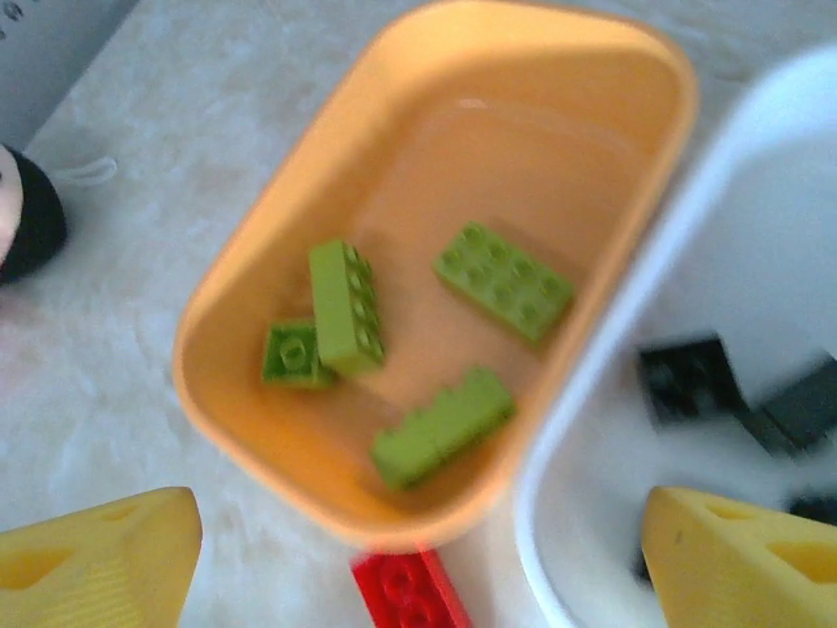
Input: Consider two statements: the lime brick located at 292,356 is to the right of the green brick located at 492,274, and the lime brick located at 292,356 is to the left of the green brick located at 492,274. Which statement holds, the first claim or the second claim?
Output: the second claim
Input: If the two objects switched spots, which would shift left in the camera's view, the green brick located at 492,274 or the lime brick located at 292,356?
Output: the green brick
Input: If a loop walks image rows from top to bottom, which of the red two-by-two brick located at 408,592 or the lime brick located at 292,356 does it hit first?
Output: the lime brick
